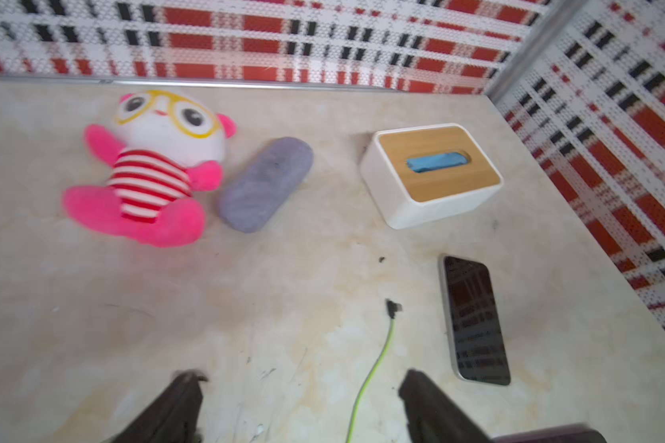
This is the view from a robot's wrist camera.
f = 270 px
Prompt: How much space is there between your fingertips and the white box at [405, 213]?
1: 0.159 m
2: 0.589 m
3: 1.132 m
4: 0.306 m
Response: 4: 0.306 m

Prompt: Is the phone at [477, 347] less than 0.2 m from where the fingers end?
1: No
2: Yes
Response: 1: No

Prompt: How far forward, along the gripper's axis, is the black plug at [392, 307] from the tips of the jaws?
1: 0.307 m
2: 0.195 m
3: 0.079 m
4: 0.124 m
Response: 2: 0.195 m

Prompt: Operator question: is the black plug at [392, 307] on the right of the gripper?
1: No
2: Yes
Response: 2: Yes

